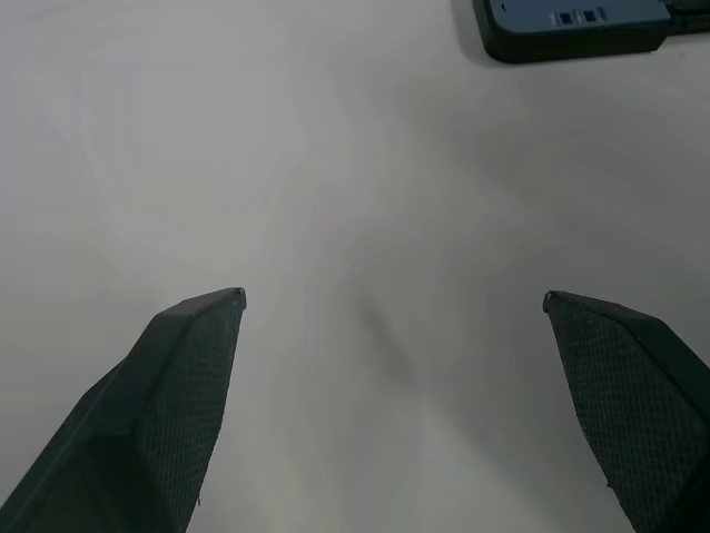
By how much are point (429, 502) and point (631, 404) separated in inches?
3.07

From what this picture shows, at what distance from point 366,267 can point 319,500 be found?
7.9 cm

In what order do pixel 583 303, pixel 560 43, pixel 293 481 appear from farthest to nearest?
pixel 560 43, pixel 293 481, pixel 583 303

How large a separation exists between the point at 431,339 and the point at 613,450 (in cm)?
7.8

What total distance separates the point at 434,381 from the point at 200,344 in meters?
0.090

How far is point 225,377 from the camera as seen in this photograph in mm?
86

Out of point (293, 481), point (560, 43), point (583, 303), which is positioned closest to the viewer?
point (583, 303)

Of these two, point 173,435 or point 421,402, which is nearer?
point 173,435

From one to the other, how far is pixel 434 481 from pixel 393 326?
50 millimetres

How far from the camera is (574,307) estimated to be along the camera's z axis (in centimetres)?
8.9

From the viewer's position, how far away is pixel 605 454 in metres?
0.077

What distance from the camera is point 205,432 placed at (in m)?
0.075

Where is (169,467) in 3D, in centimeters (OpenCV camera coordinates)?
(-2.6, 2.9, 6.2)

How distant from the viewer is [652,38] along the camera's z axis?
19.5 cm

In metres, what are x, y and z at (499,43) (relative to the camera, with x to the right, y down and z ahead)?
(0.066, -0.102, 0.199)

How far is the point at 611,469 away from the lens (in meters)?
0.075

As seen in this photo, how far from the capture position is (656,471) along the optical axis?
2.51 inches

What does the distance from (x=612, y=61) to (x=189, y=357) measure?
223 millimetres

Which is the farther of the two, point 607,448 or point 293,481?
point 293,481

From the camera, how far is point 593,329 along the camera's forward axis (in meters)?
0.081

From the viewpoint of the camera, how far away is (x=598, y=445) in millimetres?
80

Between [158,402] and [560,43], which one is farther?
[560,43]

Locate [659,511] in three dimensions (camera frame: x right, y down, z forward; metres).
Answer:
(0.044, 0.035, 0.063)
